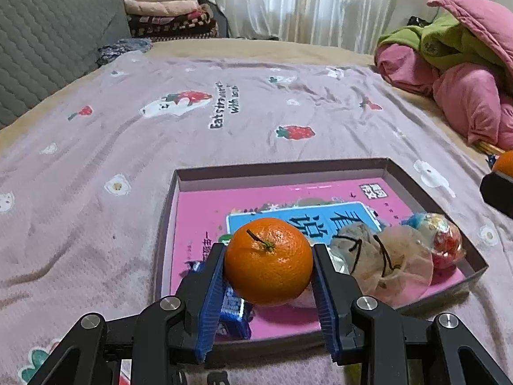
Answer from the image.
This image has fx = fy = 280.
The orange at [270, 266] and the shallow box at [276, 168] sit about 263 mm from each other.
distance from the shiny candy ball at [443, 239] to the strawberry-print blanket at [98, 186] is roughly 400 mm
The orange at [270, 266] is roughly 35 mm across.
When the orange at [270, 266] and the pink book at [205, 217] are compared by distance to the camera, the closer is the orange.
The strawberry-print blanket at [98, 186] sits 306 mm from the camera.
